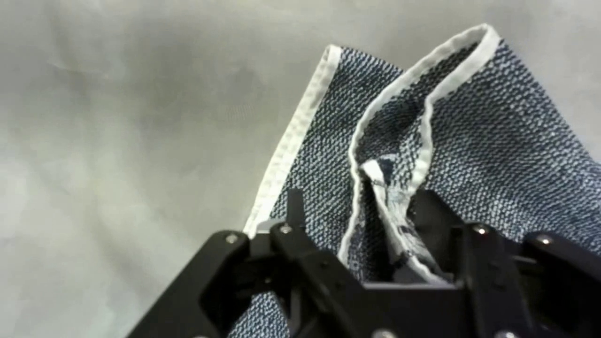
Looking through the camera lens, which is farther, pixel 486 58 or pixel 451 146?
pixel 451 146

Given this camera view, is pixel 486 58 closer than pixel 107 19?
Yes

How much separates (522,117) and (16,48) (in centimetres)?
30.1

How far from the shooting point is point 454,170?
0.662ft

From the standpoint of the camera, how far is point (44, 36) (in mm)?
214

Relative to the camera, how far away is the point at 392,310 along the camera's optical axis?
0.085 m

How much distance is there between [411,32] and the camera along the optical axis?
238 millimetres

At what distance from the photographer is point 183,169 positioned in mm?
228

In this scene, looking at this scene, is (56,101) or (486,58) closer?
(486,58)

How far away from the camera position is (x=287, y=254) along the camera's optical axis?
0.106 meters

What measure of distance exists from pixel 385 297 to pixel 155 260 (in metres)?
0.186

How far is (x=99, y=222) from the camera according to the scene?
0.225 m

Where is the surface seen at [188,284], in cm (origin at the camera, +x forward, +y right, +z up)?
(9.3, -3.0, -3.1)

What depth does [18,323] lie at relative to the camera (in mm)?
226

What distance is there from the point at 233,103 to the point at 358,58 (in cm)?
8.6

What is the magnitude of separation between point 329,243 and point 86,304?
166 millimetres

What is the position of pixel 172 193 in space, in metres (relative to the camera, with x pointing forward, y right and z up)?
(0.228, -0.085, -0.015)
